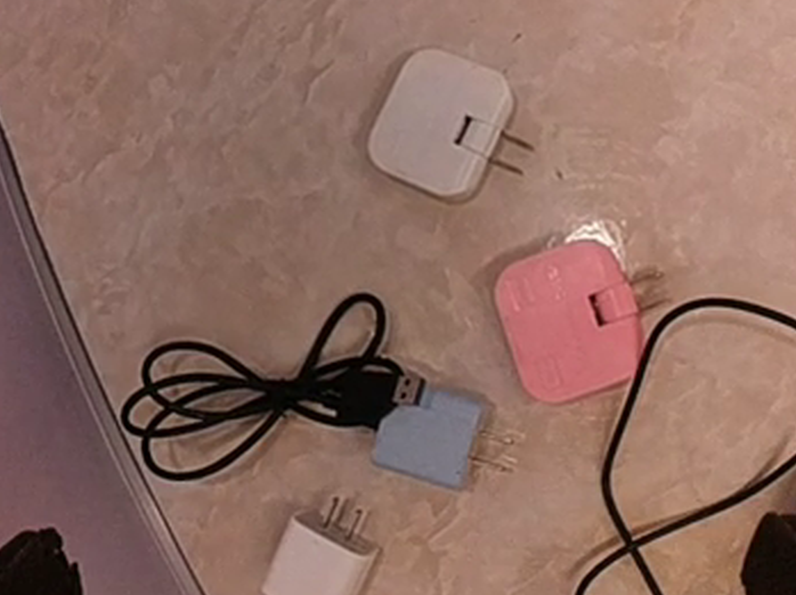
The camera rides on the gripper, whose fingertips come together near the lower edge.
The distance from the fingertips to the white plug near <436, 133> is 12 inches.
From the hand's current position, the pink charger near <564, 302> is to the right.
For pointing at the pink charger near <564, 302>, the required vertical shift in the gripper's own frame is down.
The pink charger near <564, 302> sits 13 inches from the camera.
